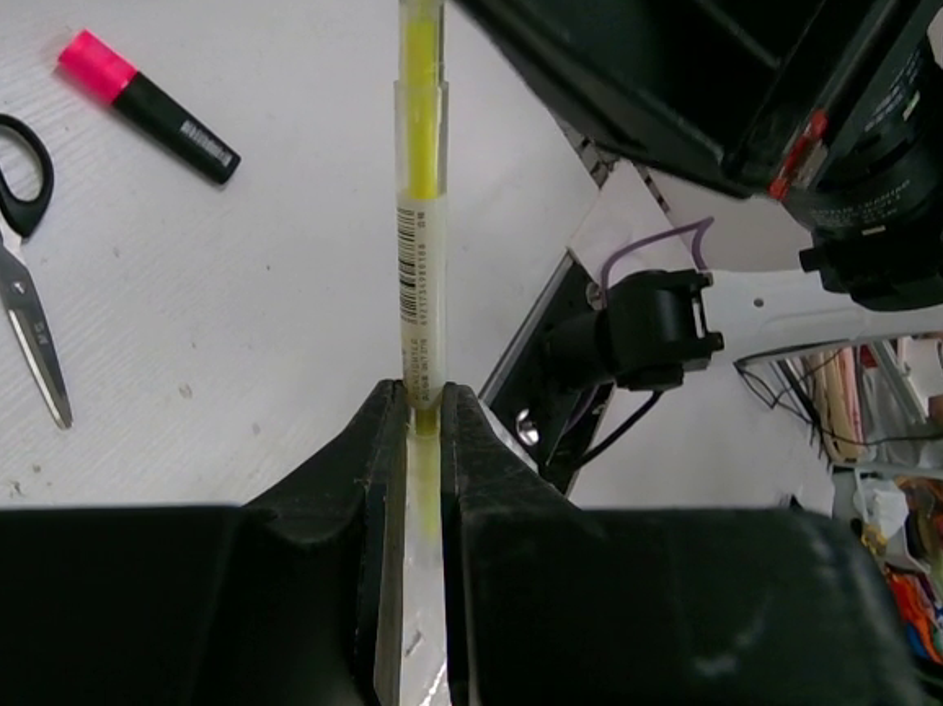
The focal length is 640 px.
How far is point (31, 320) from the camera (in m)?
0.31
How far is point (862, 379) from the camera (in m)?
1.32
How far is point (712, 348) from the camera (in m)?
0.44
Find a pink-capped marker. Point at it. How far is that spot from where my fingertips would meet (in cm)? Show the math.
Where the fingertips would meet: pixel (429, 395), depth ≈ 14.9 cm
Pink-capped marker: pixel (93, 64), depth ≈ 34.2 cm
Ahead = object depth − fingertip depth = 34.2 − 14.9 = 19.3 cm
Right of the fingertips ≈ -19.0 cm
Down from the fingertips ≈ -15.8 cm
Straight-line distance = √(ahead² + right² + down²) = √(19.3² + (-19.0)² + (-15.8)²) = 31.4 cm
